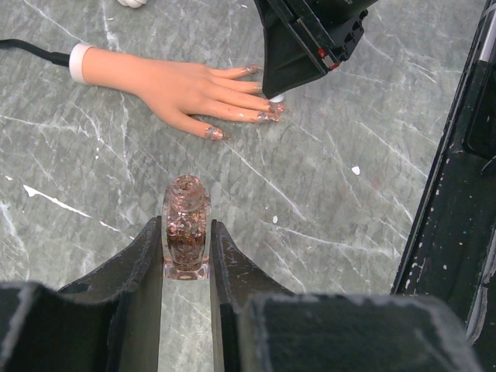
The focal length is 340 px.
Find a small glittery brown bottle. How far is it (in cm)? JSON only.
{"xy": [185, 208], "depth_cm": 13.4}
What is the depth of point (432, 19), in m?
0.413
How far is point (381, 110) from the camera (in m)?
0.389
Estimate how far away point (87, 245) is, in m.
0.386
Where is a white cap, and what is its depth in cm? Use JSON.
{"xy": [80, 48], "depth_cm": 40.4}
